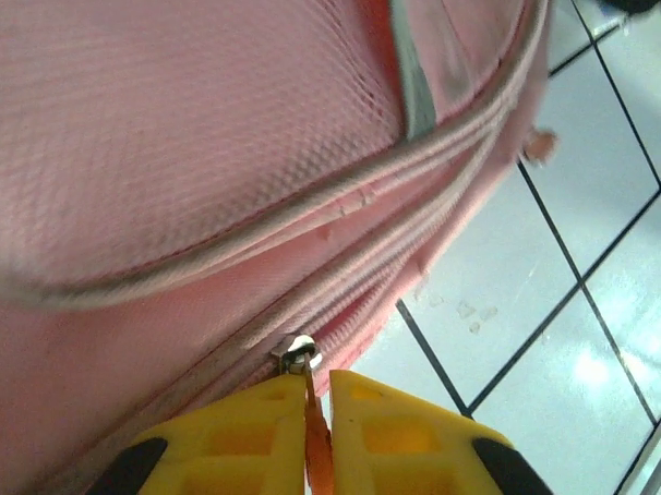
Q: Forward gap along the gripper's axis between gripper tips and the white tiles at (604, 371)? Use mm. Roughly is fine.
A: 104 millimetres
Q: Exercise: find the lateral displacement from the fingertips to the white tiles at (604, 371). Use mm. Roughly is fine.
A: Right: 155 millimetres
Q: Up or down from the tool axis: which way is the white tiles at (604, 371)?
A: Down
